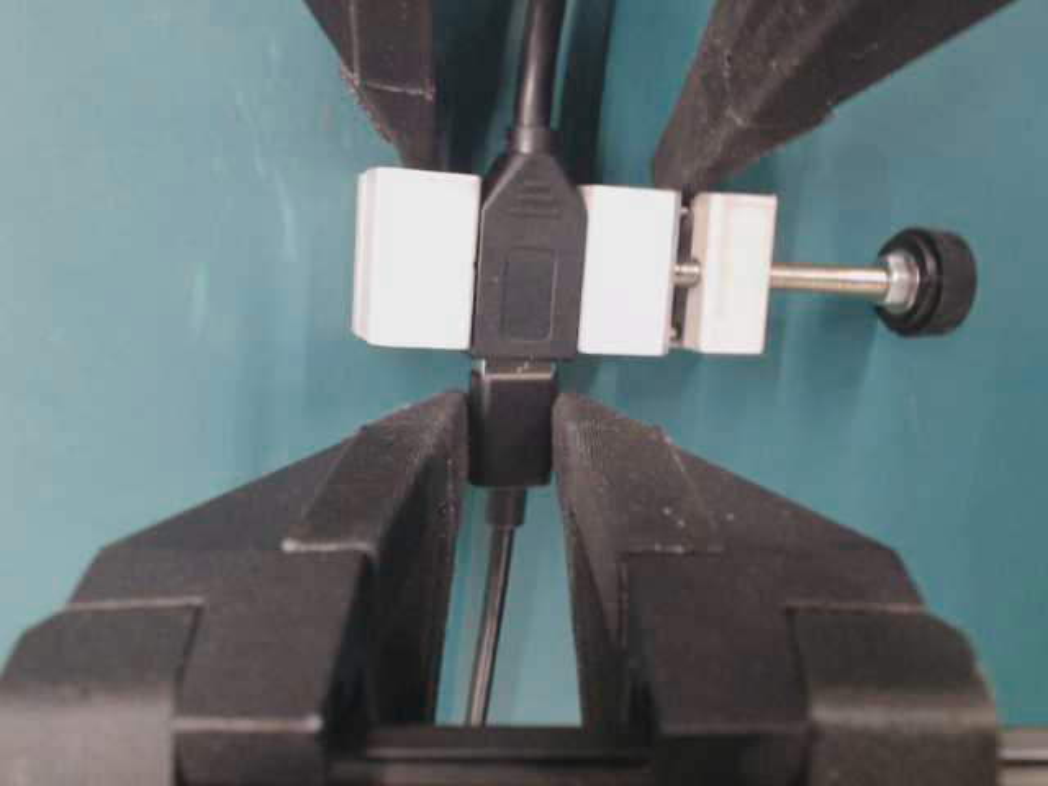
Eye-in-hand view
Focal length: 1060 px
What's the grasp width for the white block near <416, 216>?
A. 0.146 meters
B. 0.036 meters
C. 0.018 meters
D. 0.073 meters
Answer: C. 0.018 meters
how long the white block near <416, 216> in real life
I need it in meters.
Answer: 0.026 meters.
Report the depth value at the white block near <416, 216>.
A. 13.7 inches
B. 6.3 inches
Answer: B. 6.3 inches
